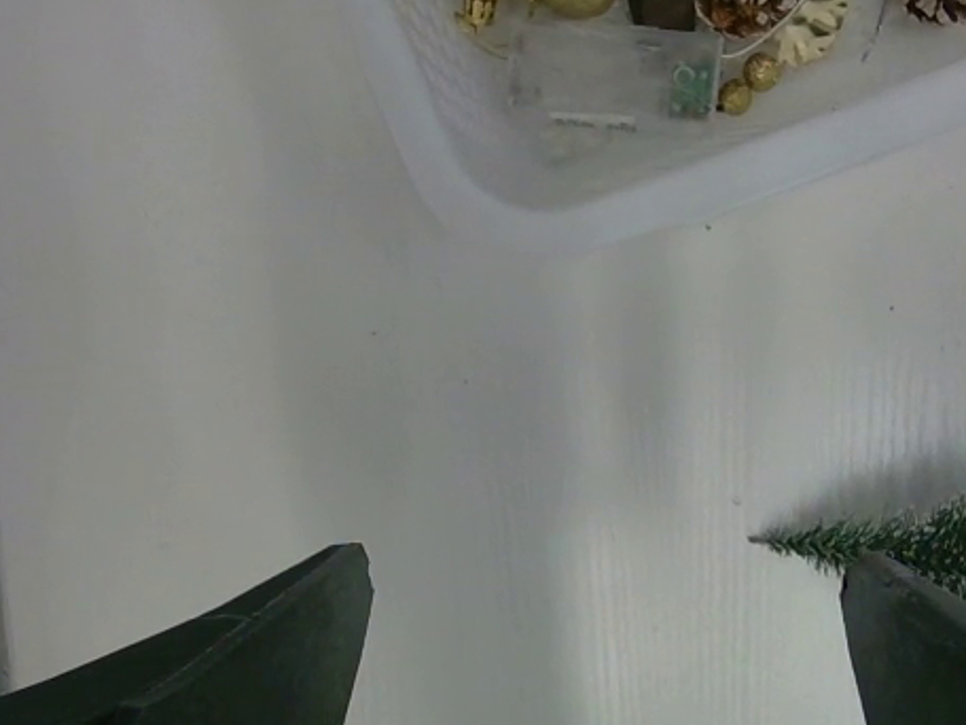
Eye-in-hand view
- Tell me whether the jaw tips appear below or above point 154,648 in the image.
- Above
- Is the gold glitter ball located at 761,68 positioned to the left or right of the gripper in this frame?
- Right
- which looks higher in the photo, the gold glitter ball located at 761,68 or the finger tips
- The gold glitter ball located at 761,68
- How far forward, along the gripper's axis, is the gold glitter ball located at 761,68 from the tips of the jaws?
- 23.2 cm
